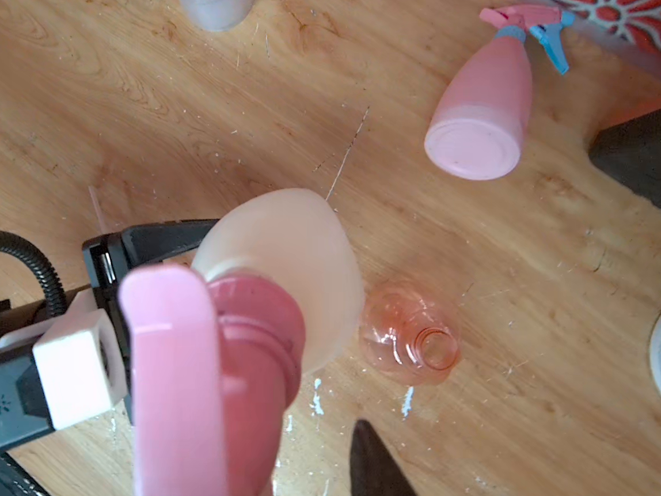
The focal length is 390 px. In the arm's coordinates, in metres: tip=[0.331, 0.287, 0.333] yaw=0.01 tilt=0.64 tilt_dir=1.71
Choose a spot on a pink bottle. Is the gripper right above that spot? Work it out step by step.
Pink bottle: at (481, 115)
Going straight down, the gripper lands at: (278, 444)
Gap right in the picture ~ 0.154 m
Gap up in the picture ~ 0.177 m
Picture right, in the arm's axes = (cos(yaw), sin(yaw)) = (cos(0.01), sin(0.01)) = (1.000, 0.010)
Picture up, in the arm's axes = (-sin(yaw), cos(yaw)) = (-0.010, 1.000)
Move = gap right * picture right + gap up * picture up = 0.154 * (1.000, 0.010) + 0.177 * (-0.010, 1.000) = (0.152, 0.179) m
Goal = tip + move = (0.331, 0.287) + (0.152, 0.179) = (0.483, 0.466) m
Length of the move = sqrt(0.152**2 + 0.179**2) = 0.235 m
Lined up (within 0.02 m)? 0.235 >= 0.02, so no
